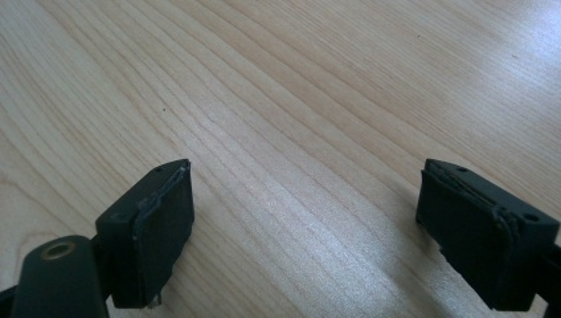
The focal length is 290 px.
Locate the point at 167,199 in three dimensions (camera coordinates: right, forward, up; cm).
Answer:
(-2.8, 7.1, -1.0)

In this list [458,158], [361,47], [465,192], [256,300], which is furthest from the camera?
[361,47]

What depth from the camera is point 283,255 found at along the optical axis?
9.7 centimetres

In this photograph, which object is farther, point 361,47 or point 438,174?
point 361,47

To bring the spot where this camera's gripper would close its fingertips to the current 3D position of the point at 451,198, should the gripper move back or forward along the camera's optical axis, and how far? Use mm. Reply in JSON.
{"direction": "back", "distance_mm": 39}

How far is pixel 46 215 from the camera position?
10.4 centimetres

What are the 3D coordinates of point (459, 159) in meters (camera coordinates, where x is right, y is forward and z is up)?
(0.071, 0.113, 0.000)

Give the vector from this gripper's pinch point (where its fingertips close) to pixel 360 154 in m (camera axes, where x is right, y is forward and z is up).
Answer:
(0.023, 0.003, 0.008)

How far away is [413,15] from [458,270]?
13.8 centimetres

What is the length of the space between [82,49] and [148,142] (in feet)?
0.238

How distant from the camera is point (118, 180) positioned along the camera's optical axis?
110 mm

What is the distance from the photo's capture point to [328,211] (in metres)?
0.104

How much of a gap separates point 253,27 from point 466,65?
108 millimetres

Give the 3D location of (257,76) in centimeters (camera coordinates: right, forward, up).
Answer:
(-1.1, 13.5, 3.9)

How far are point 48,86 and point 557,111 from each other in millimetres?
229

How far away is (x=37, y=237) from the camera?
10.0 centimetres

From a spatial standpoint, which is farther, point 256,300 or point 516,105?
point 516,105

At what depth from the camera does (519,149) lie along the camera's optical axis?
11.6 cm

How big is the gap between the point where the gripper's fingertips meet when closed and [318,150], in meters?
0.012

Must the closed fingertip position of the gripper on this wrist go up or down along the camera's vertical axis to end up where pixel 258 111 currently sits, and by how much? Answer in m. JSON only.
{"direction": "up", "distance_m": 0.027}

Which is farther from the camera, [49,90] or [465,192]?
[49,90]

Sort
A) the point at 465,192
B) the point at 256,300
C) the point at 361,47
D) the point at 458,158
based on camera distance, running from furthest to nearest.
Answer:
the point at 361,47, the point at 458,158, the point at 256,300, the point at 465,192

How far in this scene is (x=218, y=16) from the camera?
0.513 feet

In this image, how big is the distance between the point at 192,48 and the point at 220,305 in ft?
0.388

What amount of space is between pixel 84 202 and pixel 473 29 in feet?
0.650

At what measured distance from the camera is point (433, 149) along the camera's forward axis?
4.56 inches

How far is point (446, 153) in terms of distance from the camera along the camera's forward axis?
0.115 meters
